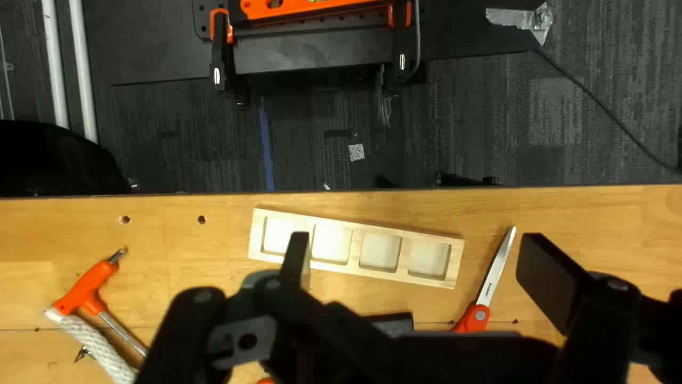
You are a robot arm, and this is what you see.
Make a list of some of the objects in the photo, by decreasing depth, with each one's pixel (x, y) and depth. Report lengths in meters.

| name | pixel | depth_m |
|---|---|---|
| orange scissors | [476, 318] | 0.409 |
| white braided rope | [103, 352] | 0.407 |
| wooden tray | [373, 251] | 0.407 |
| orange handle hex key | [84, 294] | 0.406 |

